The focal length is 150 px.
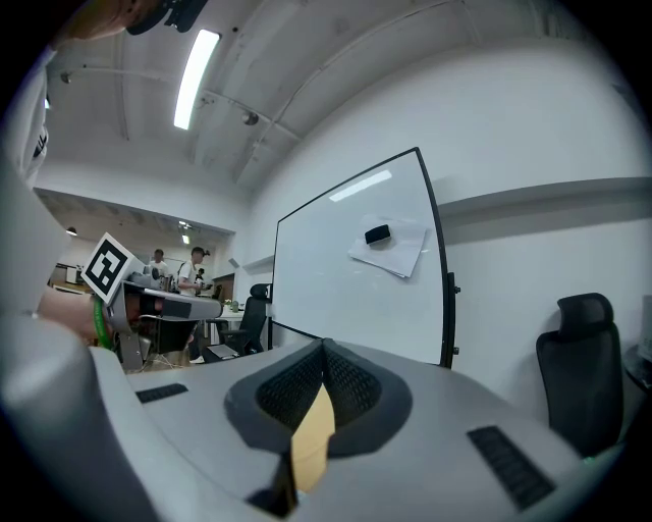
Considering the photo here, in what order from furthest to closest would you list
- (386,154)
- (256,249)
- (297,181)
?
1. (256,249)
2. (297,181)
3. (386,154)

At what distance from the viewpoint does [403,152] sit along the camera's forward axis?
0.569m

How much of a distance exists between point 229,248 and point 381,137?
295.6 centimetres

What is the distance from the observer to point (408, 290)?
1.680 feet

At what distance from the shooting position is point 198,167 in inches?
80.81

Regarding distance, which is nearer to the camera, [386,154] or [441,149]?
[441,149]

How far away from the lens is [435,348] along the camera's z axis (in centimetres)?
41.0

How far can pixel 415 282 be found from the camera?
0.497m

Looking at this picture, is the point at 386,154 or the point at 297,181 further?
the point at 297,181

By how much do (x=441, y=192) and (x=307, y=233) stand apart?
78.7 centimetres

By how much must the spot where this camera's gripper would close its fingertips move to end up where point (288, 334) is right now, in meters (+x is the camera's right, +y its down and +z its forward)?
(-0.363, 0.658, 1.359)

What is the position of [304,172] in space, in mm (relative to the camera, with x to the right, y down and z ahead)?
(-224, -979, 1483)

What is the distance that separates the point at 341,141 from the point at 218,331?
2256 mm

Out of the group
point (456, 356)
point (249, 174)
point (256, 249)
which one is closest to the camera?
point (456, 356)

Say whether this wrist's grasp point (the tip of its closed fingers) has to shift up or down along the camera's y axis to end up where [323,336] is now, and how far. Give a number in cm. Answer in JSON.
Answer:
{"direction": "down", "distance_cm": 32.5}

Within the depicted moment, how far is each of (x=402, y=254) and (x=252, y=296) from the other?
5.527 feet

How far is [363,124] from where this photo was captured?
97.4 centimetres

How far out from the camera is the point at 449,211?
0.599m

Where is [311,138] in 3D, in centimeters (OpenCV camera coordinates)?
(-16.8, -152.1, 153.5)

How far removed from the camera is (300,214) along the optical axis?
108.4 cm

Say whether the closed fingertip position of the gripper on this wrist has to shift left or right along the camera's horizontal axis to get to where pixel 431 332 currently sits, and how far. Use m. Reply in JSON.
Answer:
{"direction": "right", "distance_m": 0.362}

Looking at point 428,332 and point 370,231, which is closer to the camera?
point 428,332

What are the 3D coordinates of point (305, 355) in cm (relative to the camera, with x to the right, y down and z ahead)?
(-1.2, 5.5, 8.6)

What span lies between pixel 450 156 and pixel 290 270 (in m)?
1.156

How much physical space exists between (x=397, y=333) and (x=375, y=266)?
27.7cm

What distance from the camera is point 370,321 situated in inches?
23.59

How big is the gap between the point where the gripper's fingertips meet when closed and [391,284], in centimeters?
52.3
